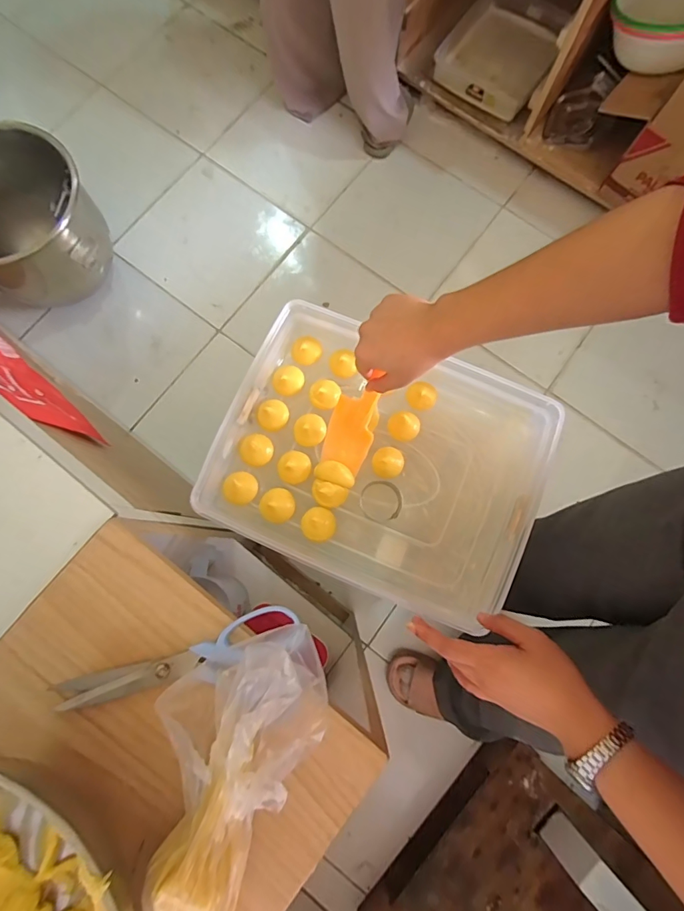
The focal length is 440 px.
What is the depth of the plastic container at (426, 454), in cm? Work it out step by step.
Endpoints: (233, 401), (532, 526)
Real size ≈ 39.2 cm
Size in pixels = √((532 - 233)² + (526 - 401)²) = 324 px
Depth = focal length · real size / size in pixels = 440 · 39.2 / 324 = 53.2 cm
